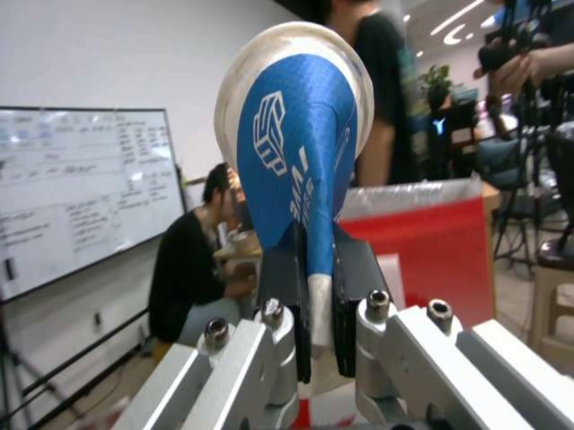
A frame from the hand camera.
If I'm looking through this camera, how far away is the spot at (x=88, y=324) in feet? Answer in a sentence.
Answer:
From where the picture was taken, the spot at (x=88, y=324) is about 7.4 feet away.
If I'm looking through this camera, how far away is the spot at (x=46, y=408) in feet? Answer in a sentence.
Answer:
From where the picture was taken, the spot at (x=46, y=408) is about 6.2 feet away.
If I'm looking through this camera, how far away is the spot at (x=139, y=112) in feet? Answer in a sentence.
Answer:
From where the picture was taken, the spot at (x=139, y=112) is about 8.4 feet away.
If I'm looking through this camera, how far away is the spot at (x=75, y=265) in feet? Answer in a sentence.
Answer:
From where the picture was taken, the spot at (x=75, y=265) is about 6.7 feet away.
